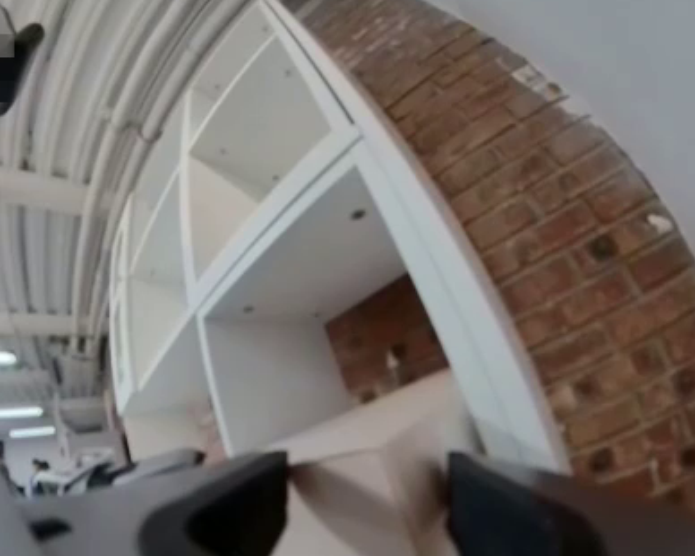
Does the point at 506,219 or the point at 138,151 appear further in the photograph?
the point at 138,151

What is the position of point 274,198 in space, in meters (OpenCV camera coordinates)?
(-0.062, -0.070, 0.232)

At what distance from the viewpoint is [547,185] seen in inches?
13.82

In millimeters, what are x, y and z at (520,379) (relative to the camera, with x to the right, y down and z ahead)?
(77, 43, 100)

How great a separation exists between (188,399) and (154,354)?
0.723ft

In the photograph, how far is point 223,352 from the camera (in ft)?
0.94

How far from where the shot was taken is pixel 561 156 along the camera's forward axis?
1.126 ft

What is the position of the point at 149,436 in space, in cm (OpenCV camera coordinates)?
(-60.0, 44.3, 61.4)

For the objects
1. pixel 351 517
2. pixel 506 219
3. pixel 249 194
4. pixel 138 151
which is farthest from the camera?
pixel 138 151

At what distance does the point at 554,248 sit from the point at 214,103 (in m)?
0.76

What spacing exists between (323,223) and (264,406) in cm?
21.2

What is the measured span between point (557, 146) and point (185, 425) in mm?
1145

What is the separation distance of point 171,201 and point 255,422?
1.499 ft

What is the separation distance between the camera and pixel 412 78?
1.731 ft

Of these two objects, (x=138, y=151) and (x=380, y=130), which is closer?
(x=380, y=130)

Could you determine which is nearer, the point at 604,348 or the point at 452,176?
the point at 604,348

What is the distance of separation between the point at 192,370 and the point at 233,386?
0.29 meters

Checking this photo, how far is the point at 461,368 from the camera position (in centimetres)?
11.7

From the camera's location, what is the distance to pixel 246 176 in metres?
0.50

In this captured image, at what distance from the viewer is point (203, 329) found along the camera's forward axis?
0.29 meters

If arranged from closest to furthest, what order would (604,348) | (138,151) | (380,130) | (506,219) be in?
1. (380,130)
2. (604,348)
3. (506,219)
4. (138,151)

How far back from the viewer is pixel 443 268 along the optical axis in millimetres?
133

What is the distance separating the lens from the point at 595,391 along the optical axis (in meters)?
0.26
